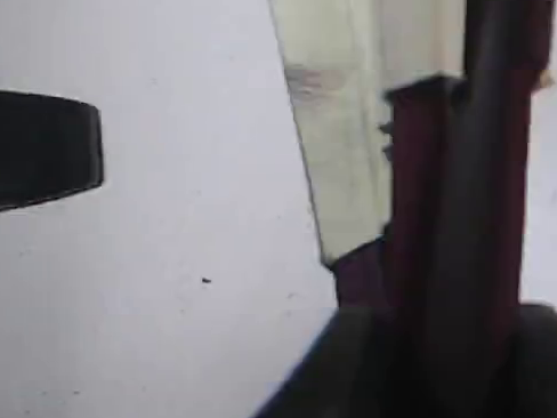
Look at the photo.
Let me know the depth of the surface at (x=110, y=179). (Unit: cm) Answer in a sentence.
The distance between the lens and the surface at (x=110, y=179) is 45.1 centimeters.

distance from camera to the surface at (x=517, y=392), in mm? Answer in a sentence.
From the lens, the surface at (x=517, y=392) is about 98 millimeters away.

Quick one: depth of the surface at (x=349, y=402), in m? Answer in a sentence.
From the viewpoint of this photo, the surface at (x=349, y=402) is 0.092 meters away.

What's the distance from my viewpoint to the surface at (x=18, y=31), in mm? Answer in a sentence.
Seen from the camera, the surface at (x=18, y=31) lies at a depth of 552 millimeters.

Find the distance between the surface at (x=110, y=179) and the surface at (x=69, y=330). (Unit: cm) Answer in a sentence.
From the surface at (x=110, y=179) to the surface at (x=69, y=330) it is 6.5 centimeters.

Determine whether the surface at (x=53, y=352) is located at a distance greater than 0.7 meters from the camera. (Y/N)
N

